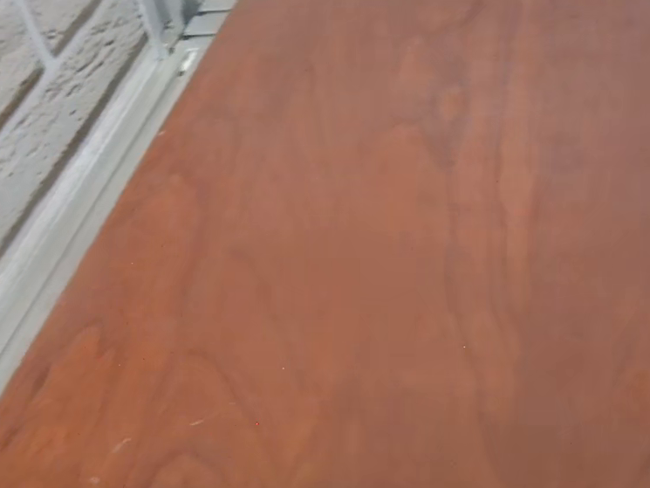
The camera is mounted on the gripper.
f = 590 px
Query: Am I right that the point at <400, 248> is closer to the camera than the point at <345, 145>, or not?
a: Yes
b: No
Result: a: Yes
Query: Does the camera see the point at <59, 324> at a greater distance than the point at <542, 121>?
a: Yes
b: No
Result: b: No
Query: The point at <59, 324> to the point at <49, 189>, how far?
a: 13.9 cm
b: 28.8 cm
Result: a: 13.9 cm
Query: For the log: distance between the point at <345, 145> and the point at <434, 129>?
a: 4.0 cm
b: 21.3 cm
c: 12.1 cm
d: 6.9 cm
Result: a: 4.0 cm
